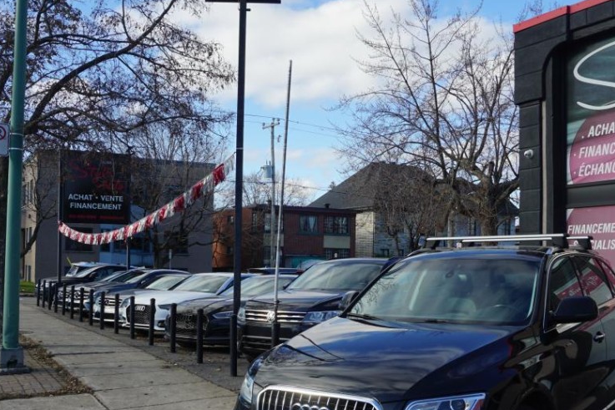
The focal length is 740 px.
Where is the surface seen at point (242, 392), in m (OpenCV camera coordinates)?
(-0.43, 1.24, 4.83)

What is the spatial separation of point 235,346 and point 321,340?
512 centimetres

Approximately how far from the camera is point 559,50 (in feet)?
37.7

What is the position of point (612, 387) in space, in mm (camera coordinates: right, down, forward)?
(2495, 1493, 6026)

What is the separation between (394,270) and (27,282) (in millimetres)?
47311

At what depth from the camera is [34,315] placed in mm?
22088

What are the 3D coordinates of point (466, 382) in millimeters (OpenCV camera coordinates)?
(886, 990, 4099)

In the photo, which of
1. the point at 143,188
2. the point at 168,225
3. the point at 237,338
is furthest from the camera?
the point at 168,225

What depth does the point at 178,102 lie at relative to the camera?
13.0m

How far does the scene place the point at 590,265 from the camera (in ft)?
21.5

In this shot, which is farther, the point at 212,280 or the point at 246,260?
the point at 246,260

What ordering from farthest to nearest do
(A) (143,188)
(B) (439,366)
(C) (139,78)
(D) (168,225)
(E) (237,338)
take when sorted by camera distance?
(D) (168,225)
(A) (143,188)
(C) (139,78)
(E) (237,338)
(B) (439,366)

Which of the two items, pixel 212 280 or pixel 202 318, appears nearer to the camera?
pixel 202 318

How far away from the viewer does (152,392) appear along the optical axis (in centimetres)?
879

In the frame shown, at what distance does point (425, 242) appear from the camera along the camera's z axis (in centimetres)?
683

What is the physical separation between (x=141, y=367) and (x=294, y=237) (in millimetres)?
53808

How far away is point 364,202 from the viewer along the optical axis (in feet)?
85.3

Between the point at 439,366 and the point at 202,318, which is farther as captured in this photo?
the point at 202,318

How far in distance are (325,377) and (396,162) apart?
15608 millimetres

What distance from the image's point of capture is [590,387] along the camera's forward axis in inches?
216

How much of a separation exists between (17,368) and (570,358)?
25.3ft

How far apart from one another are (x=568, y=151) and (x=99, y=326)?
39.1 ft

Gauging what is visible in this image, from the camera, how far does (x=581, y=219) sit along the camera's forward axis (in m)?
11.2
